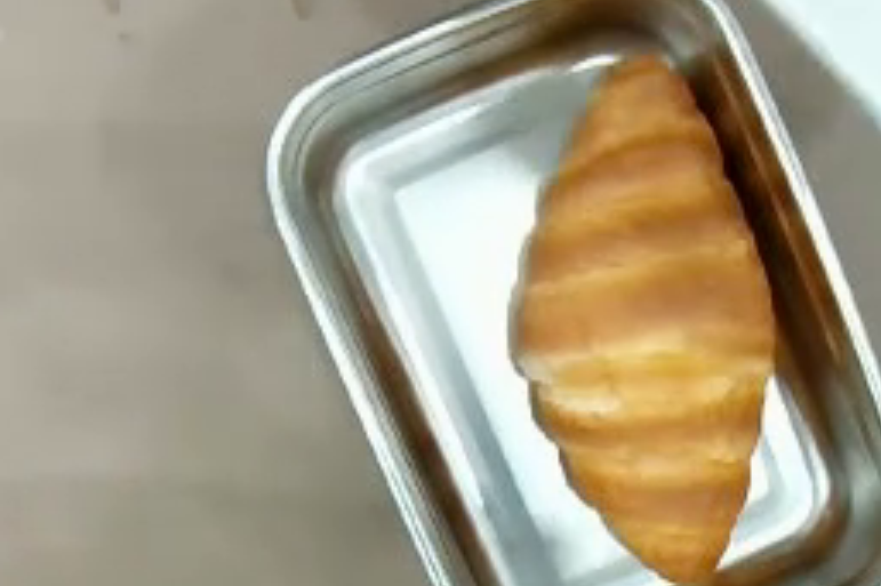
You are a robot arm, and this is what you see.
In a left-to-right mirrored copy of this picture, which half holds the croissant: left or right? Left
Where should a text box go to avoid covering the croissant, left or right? Left
